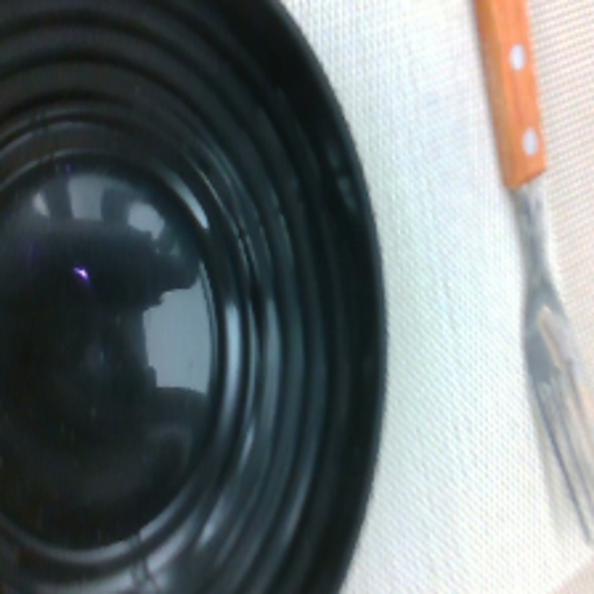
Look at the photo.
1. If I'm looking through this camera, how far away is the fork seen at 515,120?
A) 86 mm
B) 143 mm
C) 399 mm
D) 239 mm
D
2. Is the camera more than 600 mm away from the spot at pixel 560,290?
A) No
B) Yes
A
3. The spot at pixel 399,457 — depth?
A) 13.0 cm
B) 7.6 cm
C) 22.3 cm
C
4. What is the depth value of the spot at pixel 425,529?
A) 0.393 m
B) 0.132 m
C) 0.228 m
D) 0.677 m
C
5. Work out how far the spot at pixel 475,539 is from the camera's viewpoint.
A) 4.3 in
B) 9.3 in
B
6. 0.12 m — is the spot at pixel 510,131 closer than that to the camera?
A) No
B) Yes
A
